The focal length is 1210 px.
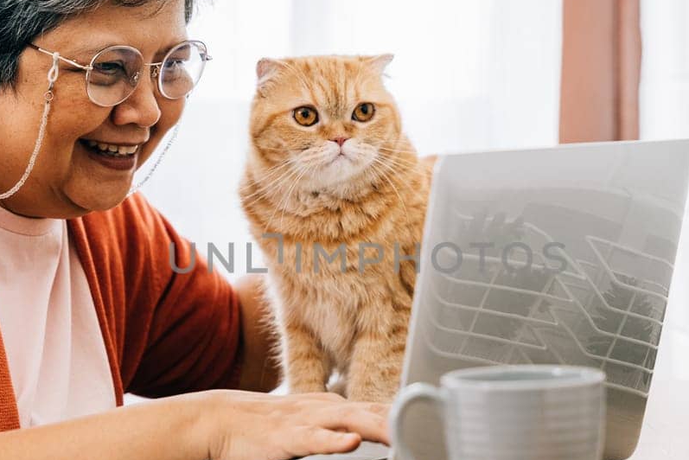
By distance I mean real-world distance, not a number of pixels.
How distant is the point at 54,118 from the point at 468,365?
613 mm

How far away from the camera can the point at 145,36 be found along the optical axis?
4.30ft

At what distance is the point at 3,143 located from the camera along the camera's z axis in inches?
53.0

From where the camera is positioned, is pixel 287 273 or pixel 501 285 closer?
pixel 501 285

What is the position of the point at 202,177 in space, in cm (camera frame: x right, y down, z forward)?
(-26, -9, 221)

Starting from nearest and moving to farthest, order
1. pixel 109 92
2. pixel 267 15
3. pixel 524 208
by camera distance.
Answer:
1. pixel 524 208
2. pixel 109 92
3. pixel 267 15

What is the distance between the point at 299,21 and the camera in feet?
7.23

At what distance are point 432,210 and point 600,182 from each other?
0.59 ft

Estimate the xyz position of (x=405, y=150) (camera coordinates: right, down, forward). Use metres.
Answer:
(0.08, -0.10, 1.51)

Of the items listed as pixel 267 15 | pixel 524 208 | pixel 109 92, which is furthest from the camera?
pixel 267 15

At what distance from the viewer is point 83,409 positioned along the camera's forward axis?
146cm

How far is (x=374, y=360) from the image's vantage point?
1.34 metres

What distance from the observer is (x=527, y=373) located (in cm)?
78

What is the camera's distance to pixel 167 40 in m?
1.33

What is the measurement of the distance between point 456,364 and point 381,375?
44 cm

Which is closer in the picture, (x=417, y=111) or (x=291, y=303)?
(x=291, y=303)

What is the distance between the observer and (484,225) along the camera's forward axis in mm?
860

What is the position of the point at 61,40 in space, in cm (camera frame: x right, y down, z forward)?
(-30, -20, 129)

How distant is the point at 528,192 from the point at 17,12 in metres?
0.66

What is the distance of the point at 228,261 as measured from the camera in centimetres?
203

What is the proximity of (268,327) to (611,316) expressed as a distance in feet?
2.59

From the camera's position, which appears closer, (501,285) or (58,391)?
(501,285)

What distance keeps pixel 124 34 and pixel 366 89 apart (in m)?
0.37
